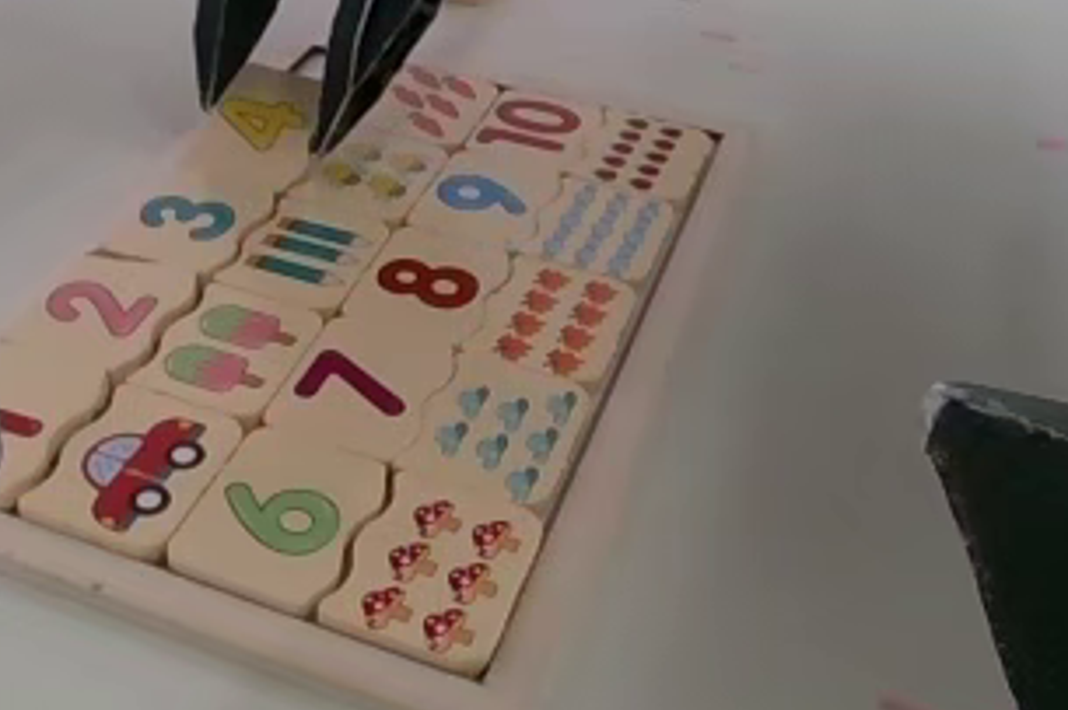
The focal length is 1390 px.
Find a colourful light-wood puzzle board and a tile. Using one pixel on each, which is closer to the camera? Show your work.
Colourful light-wood puzzle board: at (330, 403), depth ≈ 25.5 cm
Tile: at (271, 533), depth ≈ 22.8 cm
Comparison: 22.8 < 25.5
Answer: tile
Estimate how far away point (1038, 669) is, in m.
0.087
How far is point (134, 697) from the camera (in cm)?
20.5
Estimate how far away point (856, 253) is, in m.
0.307
